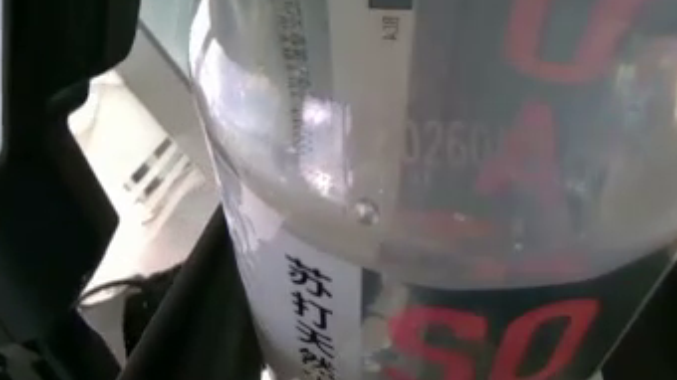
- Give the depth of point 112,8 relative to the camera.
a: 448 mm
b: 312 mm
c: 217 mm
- c
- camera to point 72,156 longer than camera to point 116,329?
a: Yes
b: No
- b
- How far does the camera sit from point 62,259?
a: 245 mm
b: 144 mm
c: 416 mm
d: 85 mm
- a
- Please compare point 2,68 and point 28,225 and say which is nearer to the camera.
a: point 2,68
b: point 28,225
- a
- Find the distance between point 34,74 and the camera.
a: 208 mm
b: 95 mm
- a
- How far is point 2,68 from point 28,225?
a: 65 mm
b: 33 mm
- a
